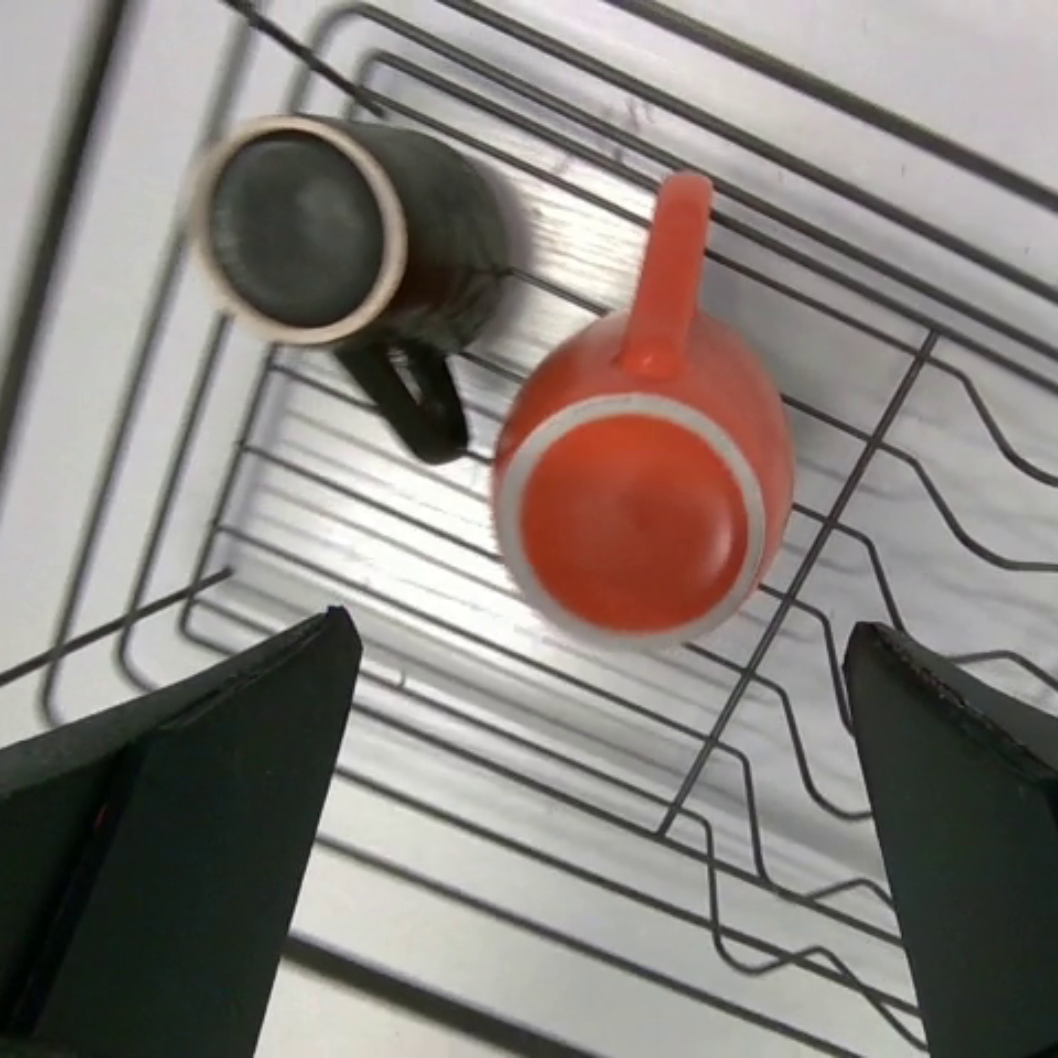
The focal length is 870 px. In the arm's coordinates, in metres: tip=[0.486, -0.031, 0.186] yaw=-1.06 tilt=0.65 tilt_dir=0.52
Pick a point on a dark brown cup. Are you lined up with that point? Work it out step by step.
Dark brown cup: pixel (351, 236)
Where the gripper would land if lowered straight down: (609, 575)
Error right in the image ≈ -0.060 m
Error up in the image ≈ 0.073 m
Image right, in the arm's axes = (cos(yaw), sin(yaw)) = (cos(-1.06), sin(-1.06)) = (0.489, -0.872)
Image up, in the arm's axes = (-sin(yaw), cos(yaw)) = (0.872, 0.489)
Move = error right × image right + error up × image up = -0.060 × (0.489, -0.872) + 0.073 × (0.872, 0.489) = (0.034, 0.088) m
Goal = tip + move = (0.486, -0.031) + (0.034, 0.088) = (0.520, 0.057) m
Length of the move = √(0.034² + 0.088²) = 0.094 m
Lined up (within 0.02 m)? 0.094 ≥ 0.02, so no
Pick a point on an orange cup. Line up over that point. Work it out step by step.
Orange cup: pixel (644, 452)
Where the gripper would land if lowered straight down: (609, 575)
Error right in the image ≈ 0.007 m
Error up in the image ≈ 0.027 m
Image right, in the arm's axes = (cos(yaw), sin(yaw)) = (cos(-1.06), sin(-1.06)) = (0.489, -0.872)
Image up, in the arm's axes = (-sin(yaw), cos(yaw)) = (0.872, 0.489)
Move = error right × image right + error up × image up = 0.007 × (0.489, -0.872) + 0.027 × (0.872, 0.489) = (0.027, 0.007) m
Goal = tip + move = (0.486, -0.031) + (0.027, 0.007) = (0.513, -0.024) m
Length of the move = √(0.027² + 0.007²) = 0.028 m
Already lined up (within 0.02 m)? 0.028 ≥ 0.02, so no
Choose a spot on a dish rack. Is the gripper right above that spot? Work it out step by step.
Dish rack: pixel (1041, 490)
Where the gripper would land if lowered straight down: (609, 575)
Error right in the image ≈ 0.148 m
Error up in the image ≈ 0.000 m
Image right, in the arm's axes = (cos(yaw), sin(yaw)) = (cos(-1.06), sin(-1.06)) = (0.489, -0.872)
Image up, in the arm's axes = (-sin(yaw), cos(yaw)) = (0.872, 0.489)
Move = error right × image right + error up × image up = 0.148 × (0.489, -0.872) + 0.000 × (0.872, 0.489) = (0.072, -0.129) m
Goal = tip + move = (0.486, -0.031) + (0.072, -0.129) = (0.558, -0.160) m
Length of the move = √(0.072² + (-0.129)²) = 0.148 m
Lined up (within 0.02 m)? 0.148 ≥ 0.02, so no
